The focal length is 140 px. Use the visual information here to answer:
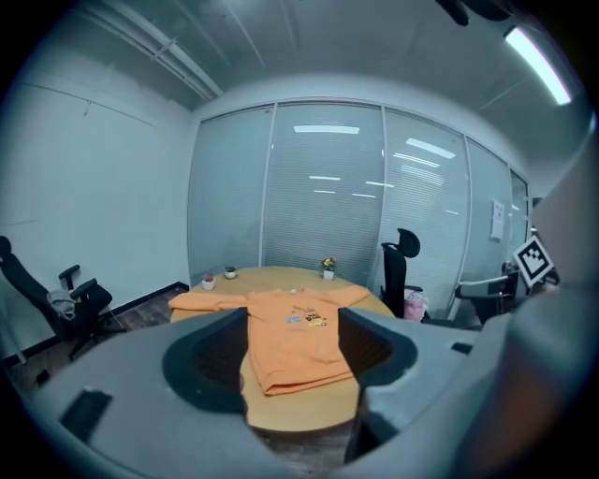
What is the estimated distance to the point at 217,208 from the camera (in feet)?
4.664

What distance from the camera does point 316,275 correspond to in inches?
39.79

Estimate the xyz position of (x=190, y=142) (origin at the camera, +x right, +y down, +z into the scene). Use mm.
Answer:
(-1384, -1255, 1344)

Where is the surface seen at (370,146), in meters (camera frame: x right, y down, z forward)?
(0.663, -0.858, 1.075)

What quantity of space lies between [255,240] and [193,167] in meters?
1.284

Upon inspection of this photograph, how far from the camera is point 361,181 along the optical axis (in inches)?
44.99

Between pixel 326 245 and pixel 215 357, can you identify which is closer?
pixel 215 357

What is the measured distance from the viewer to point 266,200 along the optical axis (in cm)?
132.2

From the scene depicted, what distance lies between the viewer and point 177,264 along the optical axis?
1.501 m

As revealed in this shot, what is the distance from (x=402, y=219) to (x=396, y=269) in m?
0.593

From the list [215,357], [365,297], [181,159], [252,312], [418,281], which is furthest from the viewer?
[181,159]

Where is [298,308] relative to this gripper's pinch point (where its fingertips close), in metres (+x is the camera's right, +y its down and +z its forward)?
(-0.007, 0.248, 0.473)

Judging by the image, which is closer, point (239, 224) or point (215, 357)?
point (215, 357)

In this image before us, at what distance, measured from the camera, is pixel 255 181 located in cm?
130.7

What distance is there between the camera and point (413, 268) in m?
1.128

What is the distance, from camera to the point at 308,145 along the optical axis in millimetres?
1180

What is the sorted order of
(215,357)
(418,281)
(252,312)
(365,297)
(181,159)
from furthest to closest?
(181,159) → (418,281) → (365,297) → (252,312) → (215,357)

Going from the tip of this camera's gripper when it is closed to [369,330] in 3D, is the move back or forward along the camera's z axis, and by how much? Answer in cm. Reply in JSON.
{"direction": "back", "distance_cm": 5.2}

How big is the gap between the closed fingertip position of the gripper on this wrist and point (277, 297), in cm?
58.5

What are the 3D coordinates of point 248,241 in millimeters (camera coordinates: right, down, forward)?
(-504, 23, 1396)

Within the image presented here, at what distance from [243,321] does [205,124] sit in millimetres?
2309

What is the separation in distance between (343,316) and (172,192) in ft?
6.694

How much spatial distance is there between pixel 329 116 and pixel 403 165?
0.841 metres

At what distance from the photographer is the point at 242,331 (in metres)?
0.078

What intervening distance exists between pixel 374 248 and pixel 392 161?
0.823 metres

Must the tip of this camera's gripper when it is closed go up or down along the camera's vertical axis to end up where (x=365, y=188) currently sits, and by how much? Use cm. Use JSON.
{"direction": "up", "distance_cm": 50.9}
